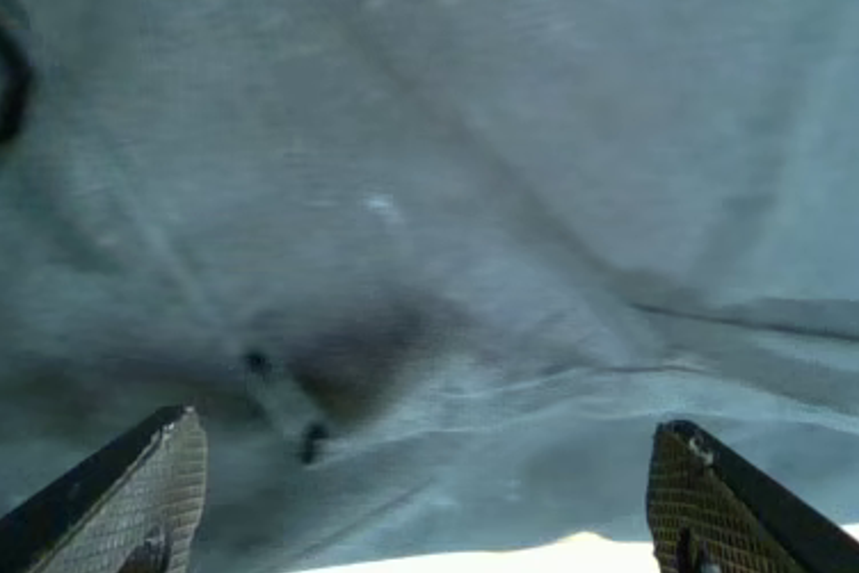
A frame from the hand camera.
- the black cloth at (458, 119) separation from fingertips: 8.1 cm
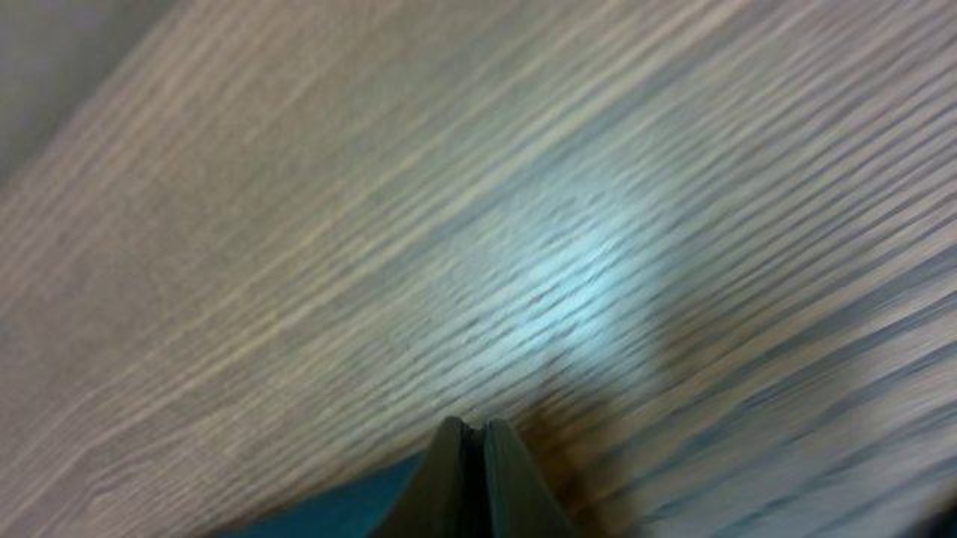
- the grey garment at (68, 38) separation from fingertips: 26.3 cm
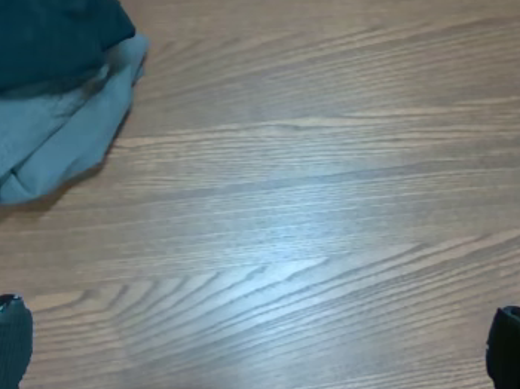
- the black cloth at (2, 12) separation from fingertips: 44.6 cm
